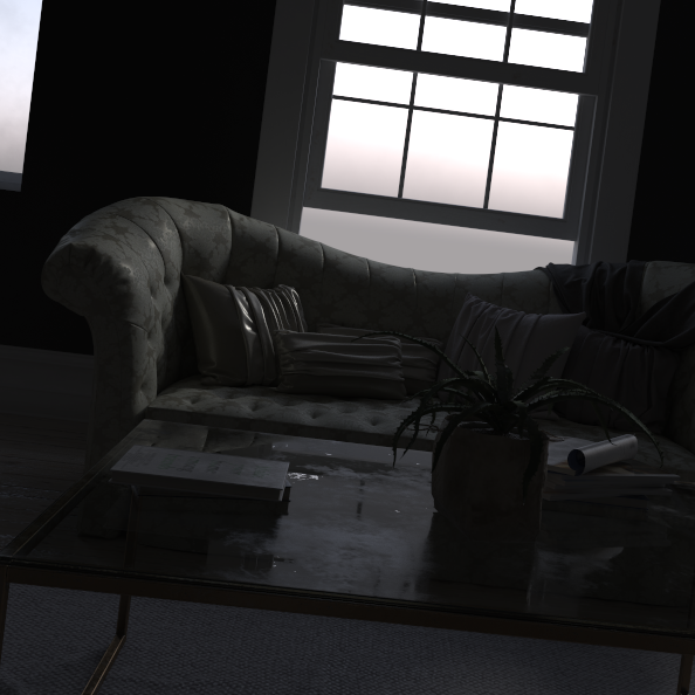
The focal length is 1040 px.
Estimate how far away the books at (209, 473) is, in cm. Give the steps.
Edge pixels: (114, 464), (287, 482)
Real size: about 32.7 cm
Apparent size = sqrt((287 - 114)^2 + (482 - 464)^2) = 174 px
Distance from the camera = focal length * real size / apparent size = 1040 * 32.7 / 174 = 195.4 cm
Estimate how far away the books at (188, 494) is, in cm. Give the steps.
Edge pixels: (143, 496), (291, 490)
Real size: about 28.8 cm
Apparent size = sqrt((291 - 143)^2 + (496 - 490)^2) = 148 px
Distance from the camera = focal length * real size / apparent size = 1040 * 28.8 / 148 = 202.4 cm
